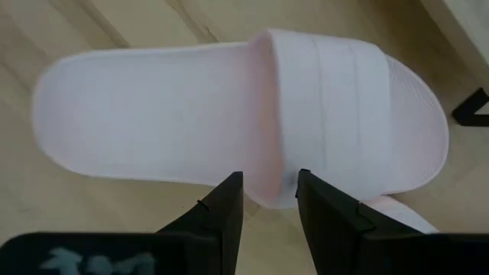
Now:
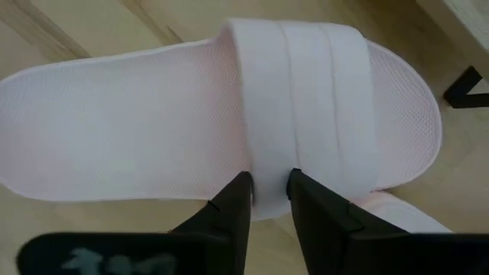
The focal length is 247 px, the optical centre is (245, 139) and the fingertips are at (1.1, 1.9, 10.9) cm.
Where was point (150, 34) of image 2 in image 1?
[188, 32]
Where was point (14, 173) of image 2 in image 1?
[59, 145]
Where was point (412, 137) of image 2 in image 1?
[420, 149]
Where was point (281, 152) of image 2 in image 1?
[310, 151]
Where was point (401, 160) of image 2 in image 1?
[408, 168]
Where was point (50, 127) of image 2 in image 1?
[94, 107]
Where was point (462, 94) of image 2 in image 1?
[470, 113]
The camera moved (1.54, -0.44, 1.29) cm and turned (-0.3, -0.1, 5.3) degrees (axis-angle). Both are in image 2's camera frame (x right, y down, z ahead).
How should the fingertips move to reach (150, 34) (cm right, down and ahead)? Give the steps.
Same point in image 1: (188, 32)
Lens distortion: small
With the camera's turn undone = (188, 32) rotated by (0.3, 0.1, -5.3) degrees = (179, 36)
Parallax in x = 179 - 150 = 29 px
Pixels from centre = 179 - 245 = -66 px
Depth = (focal length · move right - pixels from centre · move ahead) / parallax = (247 · 1.54 - (-66) · 1.29) / 29 = (380.38 - (-85.14)) / 29 = 465.52 / 29 = 16.1 cm
Right of the camera = (x - centre x) · depth / focal length = (150 - 245) · 16.1 / 247 = -6.2 cm
Down from the camera = (y - centre y) · depth / focal length = (34 - 139) · 16.1 / 247 = -6.8 cm
Offset = (right, down, depth) - fingertips = (-6.2, -6.8, 16.1) - (1.1, 1.9, 10.9) = (-7.3, -8.7, 5.2) cm
If I closed now, would that point be between the fingertips? no
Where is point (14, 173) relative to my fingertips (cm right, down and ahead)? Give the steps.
Same point in image 1: (59, 145)
Lens distortion: small
With the camera's turn undone = (59, 145) rotated by (0.3, 0.1, -5.3) degrees = (61, 161)
Parallax in x = 61 - 14 = 47 px
Pixels from centre = 61 - 245 = -184 px
Depth = (focal length · move right - pixels from centre · move ahead) / parallax = (247 · 1.54 - (-184) · 1.29) / 47 = (380.38 - (-237.36)) / 47 = 617.74 / 47 = 13.1 cm
Right of the camera ≈ -12.4 cm
Down from the camera ≈ 1.9 cm
Offset = (right, down, depth) - fingertips = (-12.4, 1.9, 13.1) - (1.1, 1.9, 10.9) = (-13.5, 0.0, 2.2) cm
If I closed now, would that point be between the fingertips? no
